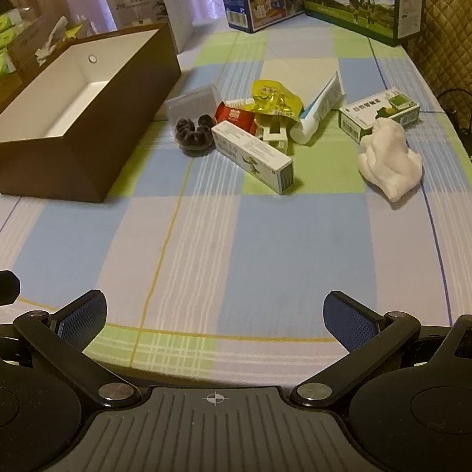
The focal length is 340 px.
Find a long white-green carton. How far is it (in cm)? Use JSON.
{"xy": [254, 155], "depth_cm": 38.1}
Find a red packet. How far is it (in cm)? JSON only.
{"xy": [236, 116], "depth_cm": 46.6}
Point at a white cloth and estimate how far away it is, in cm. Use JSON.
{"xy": [390, 160], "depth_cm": 32.9}
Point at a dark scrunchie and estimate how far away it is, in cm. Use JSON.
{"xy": [193, 133], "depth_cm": 44.7}
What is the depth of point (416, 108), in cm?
39.9
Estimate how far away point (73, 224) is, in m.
0.421
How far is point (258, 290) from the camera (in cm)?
31.2
